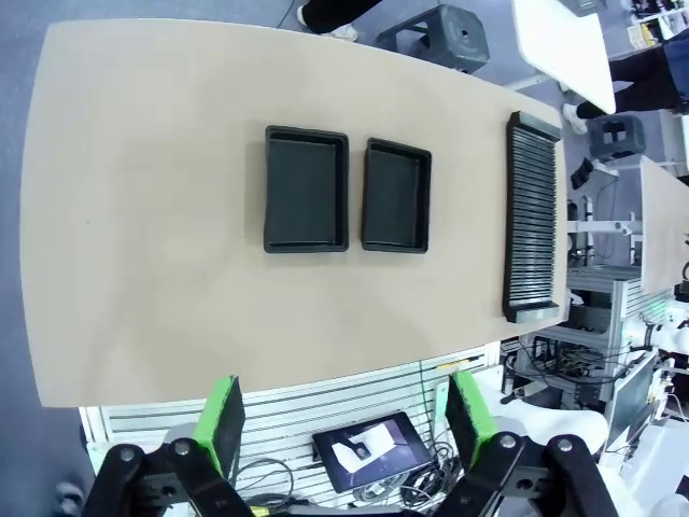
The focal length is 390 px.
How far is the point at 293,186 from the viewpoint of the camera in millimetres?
598

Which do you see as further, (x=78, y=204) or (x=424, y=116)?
(x=424, y=116)

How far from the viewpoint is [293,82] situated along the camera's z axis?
1.916 ft

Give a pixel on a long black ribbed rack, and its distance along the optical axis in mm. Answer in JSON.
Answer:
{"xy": [533, 221], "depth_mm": 840}

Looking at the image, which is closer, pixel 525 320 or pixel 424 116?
pixel 424 116

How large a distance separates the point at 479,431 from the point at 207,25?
0.65m

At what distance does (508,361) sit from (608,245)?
5.329 ft

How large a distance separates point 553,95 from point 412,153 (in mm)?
2389

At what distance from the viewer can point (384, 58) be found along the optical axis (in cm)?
65.8

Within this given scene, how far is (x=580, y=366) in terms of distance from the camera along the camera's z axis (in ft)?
7.16

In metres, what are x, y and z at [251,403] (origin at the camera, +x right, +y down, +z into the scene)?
(-0.187, 0.281, 0.732)

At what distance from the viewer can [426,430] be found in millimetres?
942

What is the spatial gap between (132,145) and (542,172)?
86.9cm

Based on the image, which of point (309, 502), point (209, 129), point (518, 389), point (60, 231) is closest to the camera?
point (60, 231)

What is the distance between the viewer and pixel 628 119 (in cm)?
222.4

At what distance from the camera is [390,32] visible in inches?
61.64

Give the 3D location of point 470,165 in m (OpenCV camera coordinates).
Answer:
(0.265, -0.206, 0.766)

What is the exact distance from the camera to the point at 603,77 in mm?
1079
